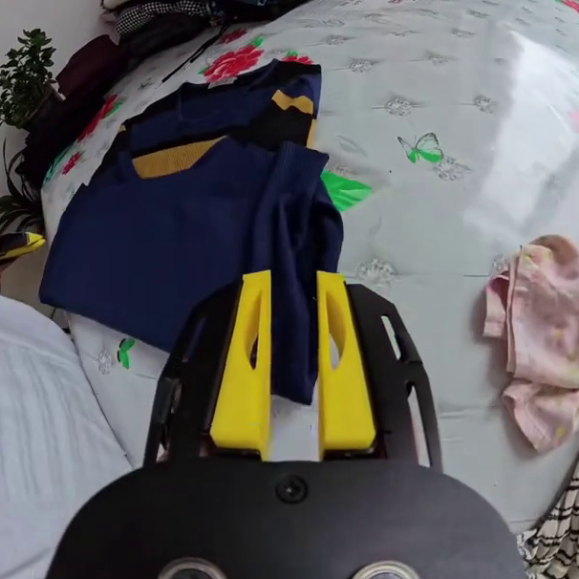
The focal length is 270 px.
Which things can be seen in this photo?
A gripper, dark blue clothing, pink cloth, a patterned cover and a plant.
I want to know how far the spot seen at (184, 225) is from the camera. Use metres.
Roughly 0.398 metres.
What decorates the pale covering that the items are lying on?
It has red flowers, green leaves and a butterfly printed on it.
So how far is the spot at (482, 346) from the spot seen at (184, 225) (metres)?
Roughly 0.434 metres.
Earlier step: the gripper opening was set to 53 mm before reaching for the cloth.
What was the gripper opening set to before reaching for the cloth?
53 mm
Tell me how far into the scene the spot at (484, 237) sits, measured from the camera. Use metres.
Roughly 0.264 metres.
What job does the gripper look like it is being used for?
It seems to be folding or arranging clothes on a covered surface.
